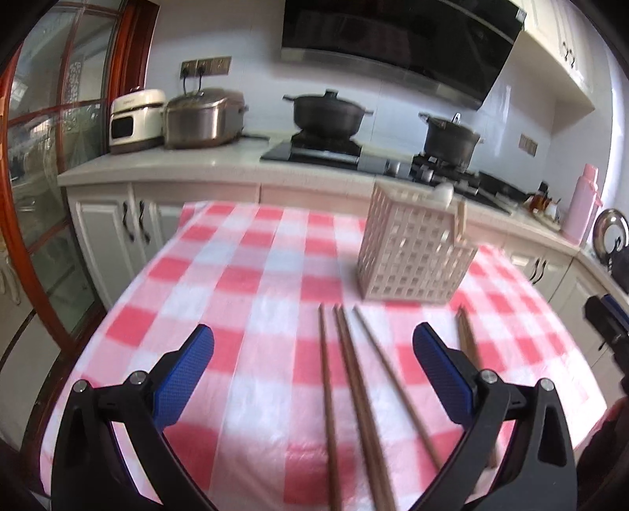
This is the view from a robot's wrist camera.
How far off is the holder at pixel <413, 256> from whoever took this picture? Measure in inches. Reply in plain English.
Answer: The camera sees the holder at pixel <413, 256> at a depth of 10.9 in.
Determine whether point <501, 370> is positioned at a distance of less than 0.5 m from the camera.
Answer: yep
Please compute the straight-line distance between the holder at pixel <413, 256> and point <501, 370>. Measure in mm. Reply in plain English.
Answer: From the holder at pixel <413, 256> to point <501, 370> it is 203 mm.
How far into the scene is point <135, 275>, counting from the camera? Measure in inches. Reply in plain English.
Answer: The depth of point <135, 275> is 27.0 in.
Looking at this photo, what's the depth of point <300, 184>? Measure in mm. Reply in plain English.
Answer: From where the picture was taken, point <300, 184> is about 508 mm away.
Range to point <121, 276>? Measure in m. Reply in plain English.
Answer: Looking through the camera, point <121, 276> is about 0.688 m away.
